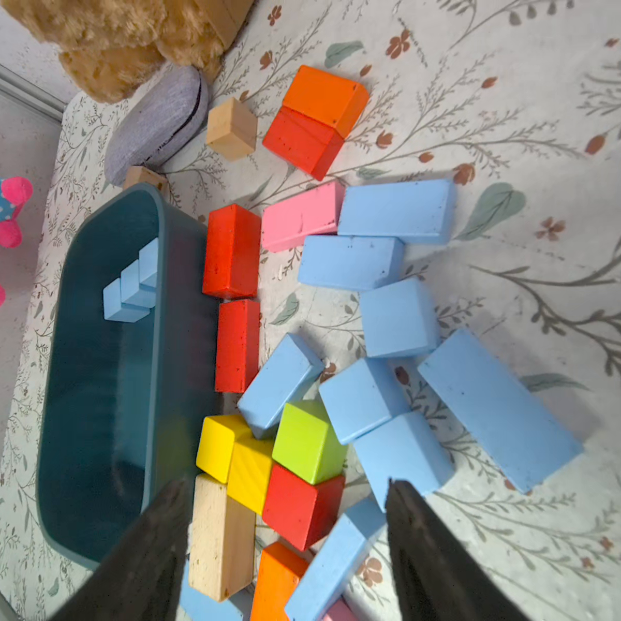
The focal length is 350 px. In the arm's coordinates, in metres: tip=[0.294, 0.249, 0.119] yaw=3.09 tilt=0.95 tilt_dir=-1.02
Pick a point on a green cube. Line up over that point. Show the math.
Green cube: pixel (309, 440)
Going straight down, the gripper lands at: (398, 467)
Error right in the picture ≈ -0.048 m
Error up in the picture ≈ 0.009 m
Picture right, in the arm's axes = (cos(yaw), sin(yaw)) = (cos(3.09), sin(3.09)) = (-0.999, 0.052)
Picture up, in the arm's axes = (-sin(yaw), cos(yaw)) = (-0.052, -0.999)
Move = error right * picture right + error up * picture up = -0.048 * (-0.999, 0.052) + 0.009 * (-0.052, -0.999) = (0.047, -0.011) m
Goal = tip + move = (0.294, 0.249) + (0.047, -0.011) = (0.341, 0.238) m
Distance to move = sqrt(0.047^2 + (-0.011)^2) = 0.048 m
Lined up to begin with (within 0.02 m)? 0.048 >= 0.02, so no
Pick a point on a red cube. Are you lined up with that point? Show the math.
Red cube: pixel (302, 505)
Going straight down, the gripper lands at: (398, 467)
Error right in the picture ≈ -0.053 m
Error up in the picture ≈ -0.022 m
Picture right, in the arm's axes = (cos(yaw), sin(yaw)) = (cos(3.09), sin(3.09)) = (-0.999, 0.052)
Picture up, in the arm's axes = (-sin(yaw), cos(yaw)) = (-0.052, -0.999)
Move = error right * picture right + error up * picture up = -0.053 * (-0.999, 0.052) + (-0.022) * (-0.052, -0.999) = (0.054, 0.019) m
Goal = tip + move = (0.294, 0.249) + (0.054, 0.019) = (0.348, 0.268) m
Distance to move = sqrt(0.054^2 + 0.019^2) = 0.057 m
Lined up (within 0.02 m)? 0.057 >= 0.02, so no
